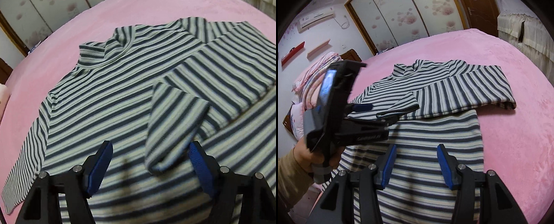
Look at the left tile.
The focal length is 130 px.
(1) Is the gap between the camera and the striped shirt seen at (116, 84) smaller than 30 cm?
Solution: Yes.
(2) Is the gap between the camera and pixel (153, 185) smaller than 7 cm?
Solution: No.
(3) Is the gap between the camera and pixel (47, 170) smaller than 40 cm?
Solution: Yes.
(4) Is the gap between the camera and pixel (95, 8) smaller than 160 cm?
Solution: Yes.
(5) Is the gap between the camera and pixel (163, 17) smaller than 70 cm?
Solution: Yes.
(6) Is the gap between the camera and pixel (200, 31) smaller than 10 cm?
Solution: No.
